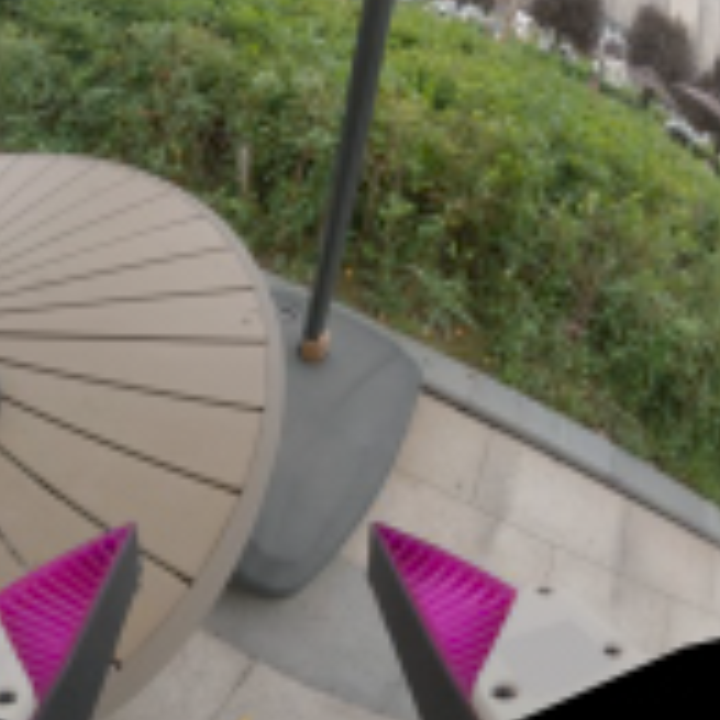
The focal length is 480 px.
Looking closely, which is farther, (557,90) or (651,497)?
(651,497)

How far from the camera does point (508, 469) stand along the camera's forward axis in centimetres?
151.0

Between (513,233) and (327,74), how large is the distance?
83.6 cm

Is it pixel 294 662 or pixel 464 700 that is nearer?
pixel 464 700

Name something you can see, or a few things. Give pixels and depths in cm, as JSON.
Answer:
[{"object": "green hedge", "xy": [469, 178], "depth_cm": 143.2}, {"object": "round slatted wooden table", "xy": [112, 425], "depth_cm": 32.0}, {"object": "parasol pole", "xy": [365, 68], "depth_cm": 72.2}]

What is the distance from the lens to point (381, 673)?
93.3cm

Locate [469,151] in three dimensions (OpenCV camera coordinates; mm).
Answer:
(371, -642, 1388)

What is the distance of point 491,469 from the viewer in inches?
58.63

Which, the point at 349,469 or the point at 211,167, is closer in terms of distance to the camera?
the point at 349,469

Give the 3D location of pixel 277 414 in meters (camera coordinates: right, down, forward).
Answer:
(-0.063, 0.043, 0.372)

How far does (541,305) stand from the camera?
156.1 centimetres

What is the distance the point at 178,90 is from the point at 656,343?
209.2 cm

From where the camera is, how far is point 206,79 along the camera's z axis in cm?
163.7

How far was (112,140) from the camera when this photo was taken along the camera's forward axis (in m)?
1.80

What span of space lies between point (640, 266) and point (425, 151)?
0.81 meters

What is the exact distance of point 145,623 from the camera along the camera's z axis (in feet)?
0.76

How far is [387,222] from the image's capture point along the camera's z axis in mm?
1564

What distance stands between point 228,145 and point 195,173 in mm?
184
